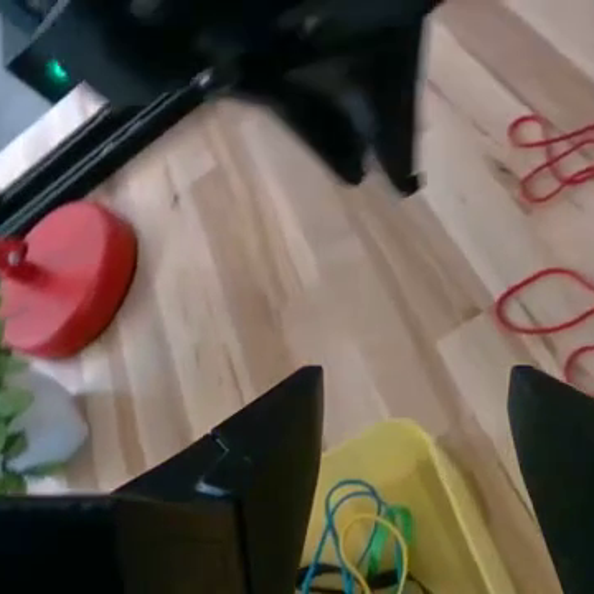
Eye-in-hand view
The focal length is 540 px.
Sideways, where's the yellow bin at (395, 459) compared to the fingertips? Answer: 2 millimeters left.
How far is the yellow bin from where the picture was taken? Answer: 280 millimeters.
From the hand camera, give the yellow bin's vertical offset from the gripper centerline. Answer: 118 millimeters down.
